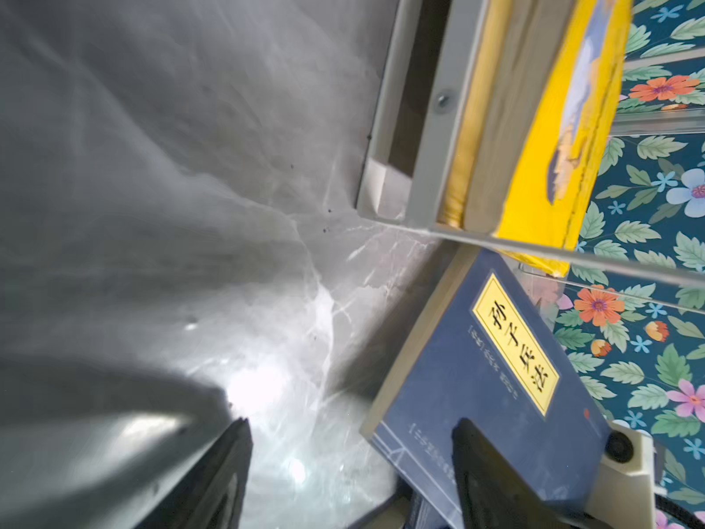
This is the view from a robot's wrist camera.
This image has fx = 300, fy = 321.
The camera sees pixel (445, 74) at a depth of 3.7 inches.
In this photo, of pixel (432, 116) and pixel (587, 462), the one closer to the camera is pixel (432, 116).
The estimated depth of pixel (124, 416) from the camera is 2.9 inches.
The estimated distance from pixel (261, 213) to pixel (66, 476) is 2.9 inches.
